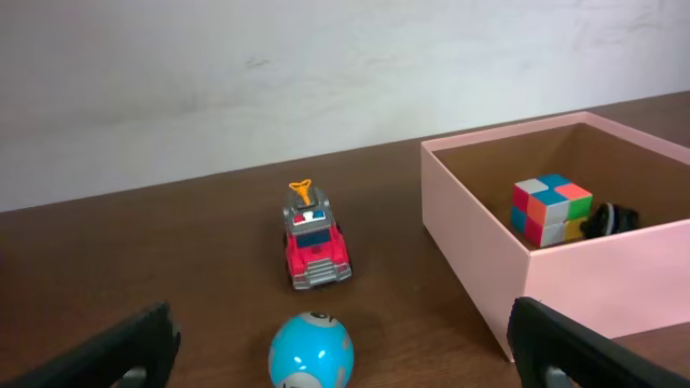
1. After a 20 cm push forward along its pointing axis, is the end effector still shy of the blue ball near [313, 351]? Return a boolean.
false
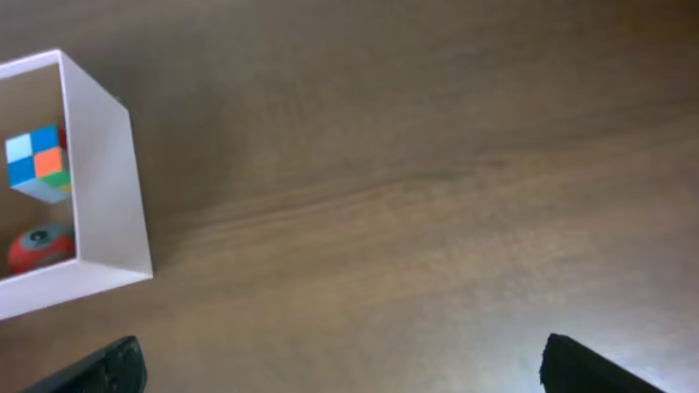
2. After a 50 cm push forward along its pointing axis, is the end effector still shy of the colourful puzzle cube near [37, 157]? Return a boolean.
false
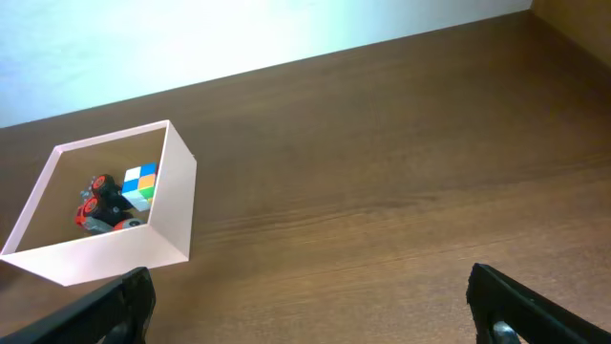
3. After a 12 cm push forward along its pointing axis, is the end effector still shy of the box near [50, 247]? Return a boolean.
true
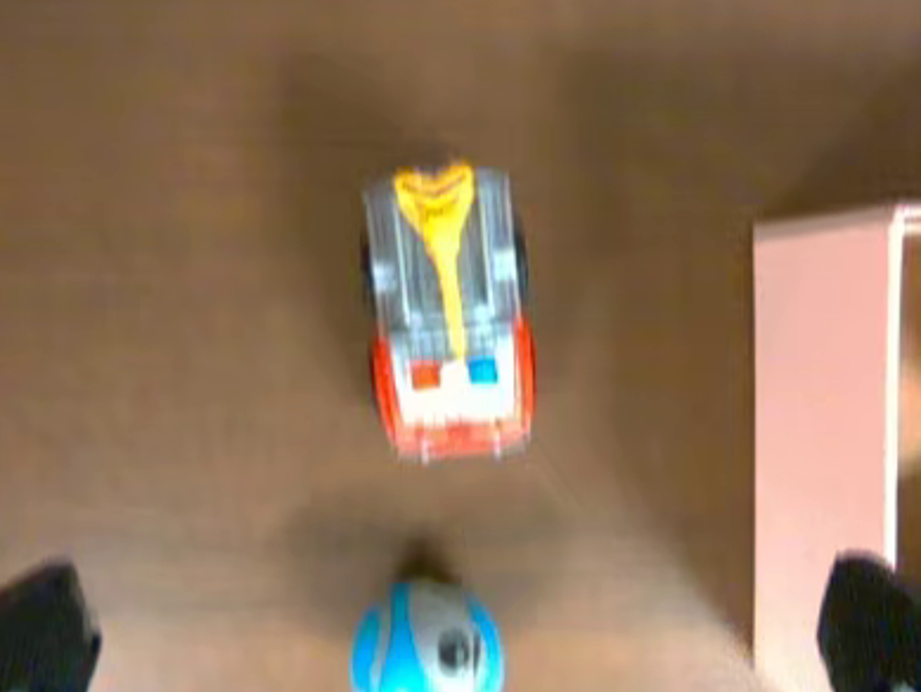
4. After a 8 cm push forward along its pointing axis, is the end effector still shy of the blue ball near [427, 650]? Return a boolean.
true
